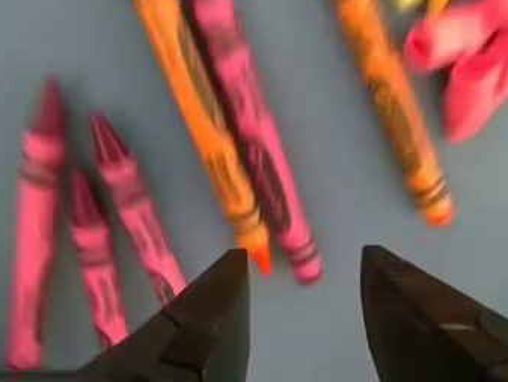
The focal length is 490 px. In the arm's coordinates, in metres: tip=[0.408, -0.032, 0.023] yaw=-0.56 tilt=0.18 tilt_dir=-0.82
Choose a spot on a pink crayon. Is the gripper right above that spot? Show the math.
Pink crayon: pixel (44, 142)
Going straight down, the gripper lands at: (281, 232)
Gap right in the image ~ -0.054 m
Gap up in the image ~ 0.028 m
Image right, in the arm's axes = (cos(yaw), sin(yaw)) = (cos(-0.56), sin(-0.56)) = (0.847, -0.531)
Image up, in the arm's axes = (-sin(yaw), cos(yaw)) = (0.531, 0.847)
Move = gap right * image right + gap up * image up = -0.054 * (0.847, -0.531) + 0.028 * (0.531, 0.847) = (-0.031, 0.052) m
Target = tip + move = (0.408, -0.032) + (-0.031, 0.052) = (0.377, 0.020) m
Length of the move = sqrt((-0.031)**2 + 0.052**2) = 0.061 m
Lined up (within 0.02 m)? 0.061 >= 0.02, so no
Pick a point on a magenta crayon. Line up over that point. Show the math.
Magenta crayon: pixel (118, 169)
Going straight down, the gripper lands at: (281, 232)
Gap right in the image ~ -0.039 m
Gap up in the image ~ 0.021 m
Image right, in the arm's axes = (cos(yaw), sin(yaw)) = (cos(-0.56), sin(-0.56)) = (0.847, -0.531)
Image up, in the arm's axes = (-sin(yaw), cos(yaw)) = (0.531, 0.847)
Move = gap right * image right + gap up * image up = -0.039 * (0.847, -0.531) + 0.021 * (0.531, 0.847) = (-0.022, 0.038) m
Target = tip + move = (0.408, -0.032) + (-0.022, 0.038) = (0.386, 0.006) m
Length of the move = sqrt((-0.022)**2 + 0.038**2) = 0.044 m
Lined up before moving (within 0.02 m)? 0.044 >= 0.02, so no
